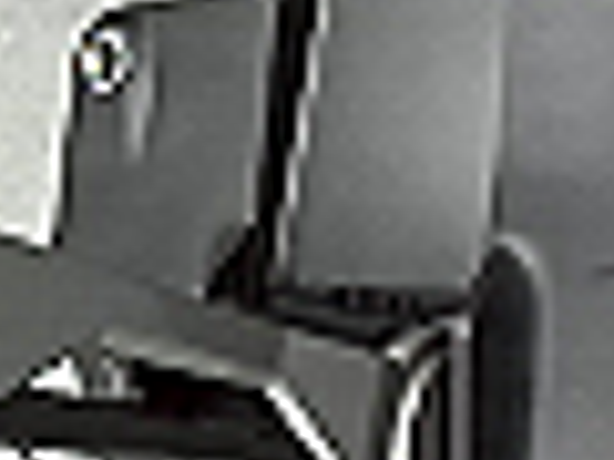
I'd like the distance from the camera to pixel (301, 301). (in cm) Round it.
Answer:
65
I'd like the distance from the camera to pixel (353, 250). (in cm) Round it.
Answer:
67
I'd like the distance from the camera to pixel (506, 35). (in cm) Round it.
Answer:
57
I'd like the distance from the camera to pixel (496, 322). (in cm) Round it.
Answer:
55
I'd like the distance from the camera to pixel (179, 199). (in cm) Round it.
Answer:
73
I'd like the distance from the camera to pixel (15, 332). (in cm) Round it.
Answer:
35
